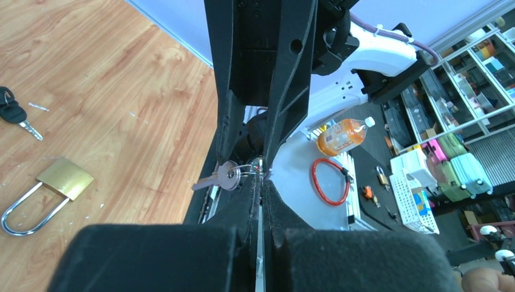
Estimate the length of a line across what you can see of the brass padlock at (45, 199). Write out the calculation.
Physical size ≈ 4.9 cm
Edge pixels: (34, 186), (56, 212)
Size in pixels = √((56 - 34)² + (212 - 186)²) = 34 px
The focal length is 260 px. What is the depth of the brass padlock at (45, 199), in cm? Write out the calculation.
Depth = focal length · physical size / size in pixels = 260 · 4.9 / 34 = 37.5 cm
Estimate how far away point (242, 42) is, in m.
0.190
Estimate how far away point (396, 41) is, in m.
0.407
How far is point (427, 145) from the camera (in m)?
4.026
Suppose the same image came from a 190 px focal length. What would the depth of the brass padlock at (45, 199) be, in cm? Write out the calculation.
Depth = focal length · physical size / size in pixels = 190 · 4.9 / 34 = 27.4 cm
